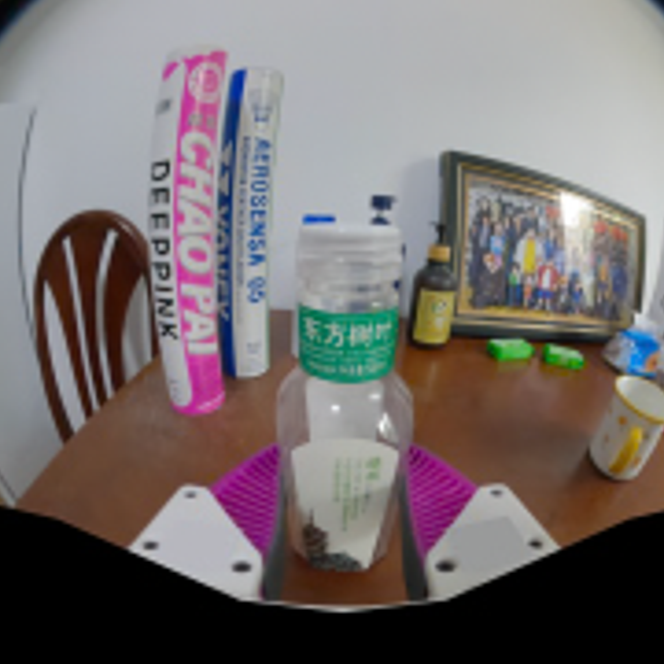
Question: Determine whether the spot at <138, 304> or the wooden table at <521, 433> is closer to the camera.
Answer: wooden table at <521, 433>

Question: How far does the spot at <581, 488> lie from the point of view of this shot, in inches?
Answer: 8.4

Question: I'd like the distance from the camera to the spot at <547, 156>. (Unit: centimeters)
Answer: 51.3

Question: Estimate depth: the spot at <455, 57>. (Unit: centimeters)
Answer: 44.9

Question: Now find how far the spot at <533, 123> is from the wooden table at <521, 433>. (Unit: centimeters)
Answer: 64.5

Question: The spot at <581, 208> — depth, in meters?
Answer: 0.500

